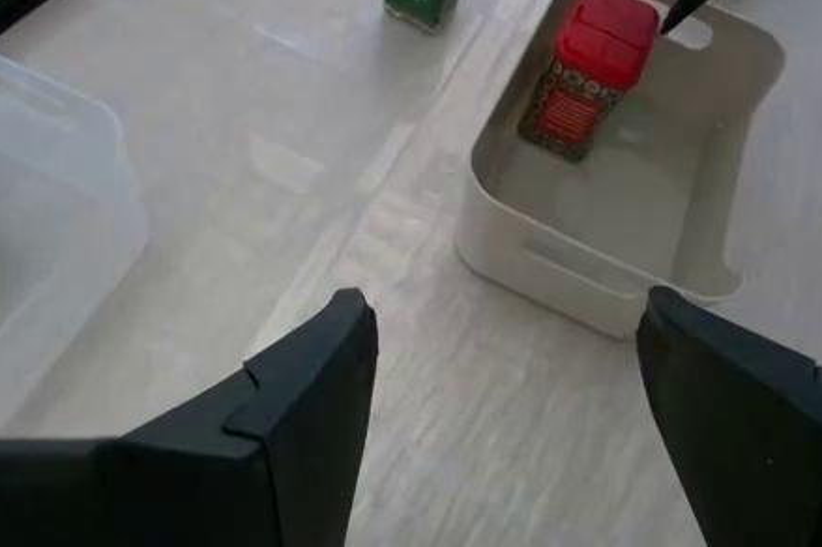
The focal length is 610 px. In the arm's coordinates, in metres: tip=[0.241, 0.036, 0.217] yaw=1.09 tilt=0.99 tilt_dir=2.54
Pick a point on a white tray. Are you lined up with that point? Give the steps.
White tray: at (697, 229)
Where the gripper would land if lowered vertically: (386, 522)
Gap right in the picture ≈ 0.176 m
Gap up in the picture ≈ 0.163 m
Picture right, in the arm's axes = (cos(yaw), sin(yaw)) = (cos(1.09), sin(1.09)) = (0.462, 0.887)
Picture up, in the arm's axes = (-sin(yaw), cos(yaw)) = (-0.887, 0.462)
Move = gap right × picture right + gap up × picture up = 0.176 × (0.462, 0.887) + 0.163 × (-0.887, 0.462) = (-0.063, 0.231) m
New position = tip + move = (0.241, 0.036) + (-0.063, 0.231) = (0.178, 0.267) m
Distance to move = √((-0.063)² + 0.231²) = 0.239 m
Lined up (within 0.02 m)? 0.239 ≥ 0.02, so no
